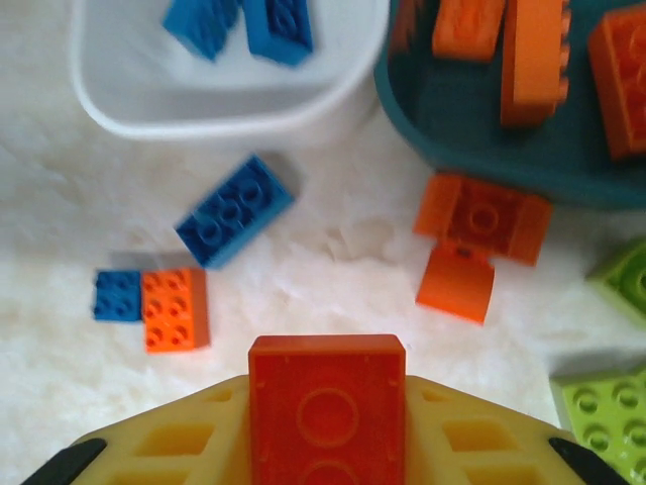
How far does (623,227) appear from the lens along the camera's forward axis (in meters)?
0.195

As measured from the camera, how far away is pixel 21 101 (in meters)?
0.293

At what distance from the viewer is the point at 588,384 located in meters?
0.177

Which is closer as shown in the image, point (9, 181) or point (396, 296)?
point (396, 296)

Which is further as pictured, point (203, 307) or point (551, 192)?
point (203, 307)

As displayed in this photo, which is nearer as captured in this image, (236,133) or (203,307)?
(236,133)

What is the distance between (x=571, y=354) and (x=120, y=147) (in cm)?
29.8

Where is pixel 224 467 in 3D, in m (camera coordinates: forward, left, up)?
(0.062, 0.016, -0.035)

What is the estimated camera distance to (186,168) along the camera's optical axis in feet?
0.838

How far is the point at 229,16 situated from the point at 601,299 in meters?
0.260

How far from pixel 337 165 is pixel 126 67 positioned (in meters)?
0.137

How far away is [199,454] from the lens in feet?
0.200

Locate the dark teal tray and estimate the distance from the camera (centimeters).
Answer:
[474,126], 21.3 centimeters

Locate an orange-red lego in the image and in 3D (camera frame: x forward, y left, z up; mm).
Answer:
(327, 399), at (81, -1, -31)

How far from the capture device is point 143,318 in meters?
0.230

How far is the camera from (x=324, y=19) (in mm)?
241

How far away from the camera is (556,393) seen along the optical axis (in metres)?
0.188

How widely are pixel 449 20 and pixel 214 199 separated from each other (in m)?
0.159

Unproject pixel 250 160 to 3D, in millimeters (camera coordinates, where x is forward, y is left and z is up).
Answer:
(222, 40, 48)

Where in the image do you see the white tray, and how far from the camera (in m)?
(232,111), 0.250 m
